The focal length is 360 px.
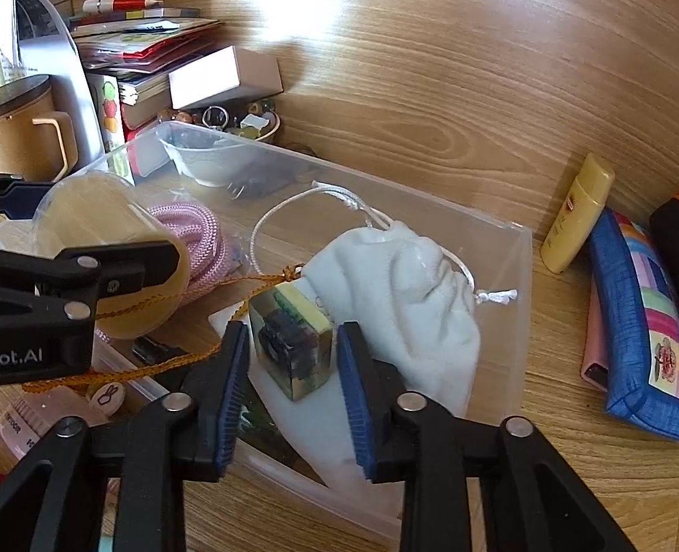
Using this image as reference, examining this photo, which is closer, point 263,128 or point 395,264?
point 395,264

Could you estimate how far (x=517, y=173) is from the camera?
0.28 m

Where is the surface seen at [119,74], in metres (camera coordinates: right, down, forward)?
(-0.178, -0.166, 0.224)

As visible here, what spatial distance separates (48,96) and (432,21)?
1.089 ft

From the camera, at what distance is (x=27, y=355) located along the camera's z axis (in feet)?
0.19

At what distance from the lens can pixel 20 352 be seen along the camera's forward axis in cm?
5.7

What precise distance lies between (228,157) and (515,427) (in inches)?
9.22

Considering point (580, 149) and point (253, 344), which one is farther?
point (580, 149)

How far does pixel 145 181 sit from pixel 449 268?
28.8 centimetres

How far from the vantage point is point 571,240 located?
25.1 cm

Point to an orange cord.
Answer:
(184, 360)

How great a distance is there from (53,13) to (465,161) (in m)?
0.36

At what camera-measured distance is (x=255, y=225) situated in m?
0.27

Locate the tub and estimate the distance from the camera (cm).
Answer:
(102,219), 12.3 cm

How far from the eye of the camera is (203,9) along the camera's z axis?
0.26m

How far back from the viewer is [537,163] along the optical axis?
10.65 inches

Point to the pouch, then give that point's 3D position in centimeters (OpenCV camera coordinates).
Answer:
[406, 289], at (2.3, 0.5, 12.1)

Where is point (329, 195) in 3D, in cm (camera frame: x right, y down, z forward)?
(-0.6, -4.9, 21.7)

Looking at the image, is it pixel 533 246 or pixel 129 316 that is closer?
pixel 129 316

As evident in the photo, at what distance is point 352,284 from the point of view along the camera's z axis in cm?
12.6

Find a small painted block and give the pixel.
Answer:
[292, 354]
